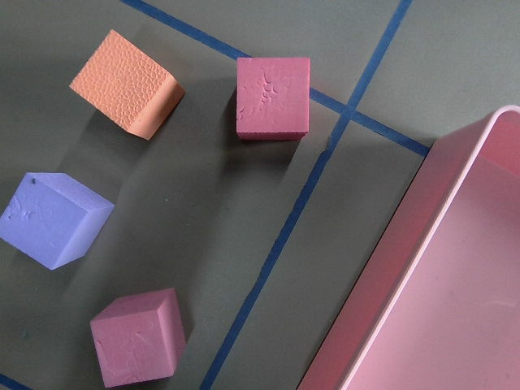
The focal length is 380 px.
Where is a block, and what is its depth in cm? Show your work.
Position in the image: (122, 81)
Edge pixels: (90, 57), (166, 116)
Span in the image = √((166 - 90)² + (116 - 57)²) = 96 px
Actual span ≈ 8.0 cm
Distance from the camera = focal length × actual span / span in the image = 380 × 8.0 / 96 = 31.7 cm
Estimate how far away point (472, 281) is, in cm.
36.7
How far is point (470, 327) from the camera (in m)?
0.368
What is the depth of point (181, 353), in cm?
35.4
